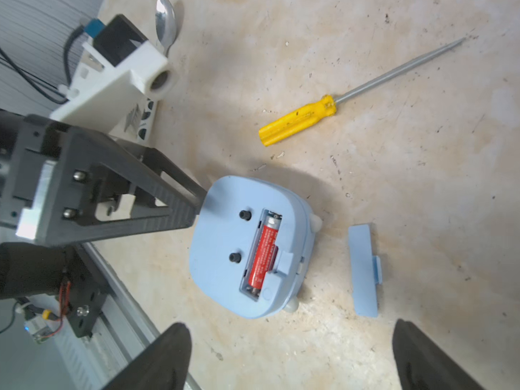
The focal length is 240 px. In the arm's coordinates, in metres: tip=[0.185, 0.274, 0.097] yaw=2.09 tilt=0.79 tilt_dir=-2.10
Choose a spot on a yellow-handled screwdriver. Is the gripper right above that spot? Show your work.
Yellow-handled screwdriver: at (307, 116)
Where the gripper would land: (348, 288)
Error right in the picture ≈ -0.024 m
Error up in the picture ≈ 0.122 m
Picture right, in the arm's axes = (cos(yaw), sin(yaw)) = (cos(2.09), sin(2.09)) = (-0.496, 0.868)
Picture up, in the arm's axes = (-sin(yaw), cos(yaw)) = (-0.868, -0.496)
Move = error right * picture right + error up * picture up = -0.024 * (-0.496, 0.868) + 0.122 * (-0.868, -0.496) = (-0.094, -0.081) m
Goal = tip + move = (0.185, 0.274) + (-0.094, -0.081) = (0.091, 0.193) m
Length of the move = sqrt((-0.094)^2 + (-0.081)^2) = 0.124 m
Lined up (within 0.02 m)? 0.124 >= 0.02, so no
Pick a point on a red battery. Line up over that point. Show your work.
Red battery: at (265, 257)
Where the gripper would land: (348, 288)
Error right in the picture ≈ -0.046 m
Error up in the picture ≈ 0.020 m
Picture right, in the arm's axes = (cos(yaw), sin(yaw)) = (cos(2.09), sin(2.09)) = (-0.496, 0.868)
Picture up, in the arm's axes = (-sin(yaw), cos(yaw)) = (-0.868, -0.496)
Move = error right * picture right + error up * picture up = -0.046 * (-0.496, 0.868) + 0.020 * (-0.868, -0.496) = (0.005, -0.050) m
Goal = tip + move = (0.185, 0.274) + (0.005, -0.050) = (0.190, 0.224) m
Length of the move = sqrt(0.005^2 + (-0.050)^2) = 0.050 m
Lined up to begin with (within 0.02 m)? 0.050 >= 0.02, so no
